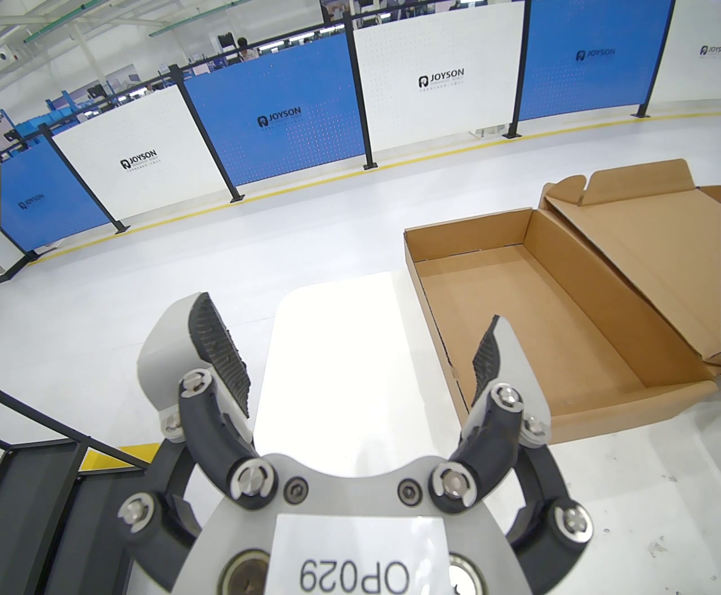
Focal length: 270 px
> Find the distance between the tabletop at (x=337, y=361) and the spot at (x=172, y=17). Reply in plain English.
The distance is about 402 centimetres.
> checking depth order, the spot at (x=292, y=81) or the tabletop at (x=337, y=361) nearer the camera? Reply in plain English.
That's the tabletop at (x=337, y=361).
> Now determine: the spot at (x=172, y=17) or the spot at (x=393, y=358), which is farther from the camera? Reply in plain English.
That would be the spot at (x=172, y=17).
